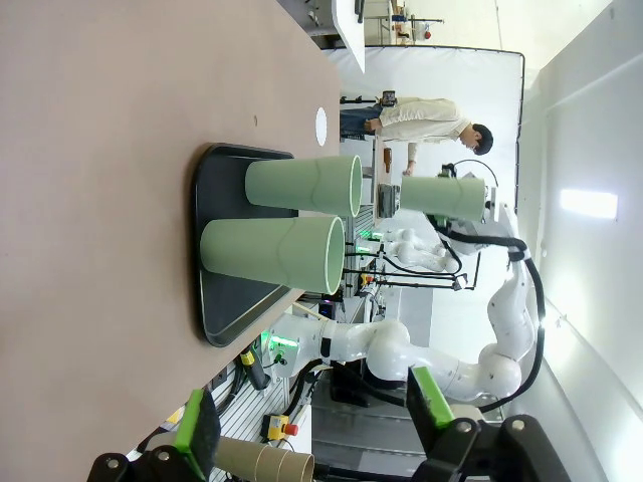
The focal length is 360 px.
**Pixel (473, 15) farther than pixel (230, 314) by?
a: 1.75m
b: 3.00m**
b

**Which sits closer to the camera, pixel (554, 224) or pixel (296, 360), in this frame?
a: pixel (296, 360)
b: pixel (554, 224)**
a

**Which is at less depth: pixel (448, 23) or pixel (586, 155)?
a: pixel (586, 155)
b: pixel (448, 23)**
a

**Find the depth of pixel (579, 284).
a: 2.93m
b: 1.49m**
a

**need distance pixel (296, 360) to pixel (448, 23)
a: 4.40m
b: 7.62m
c: 13.18m**
a

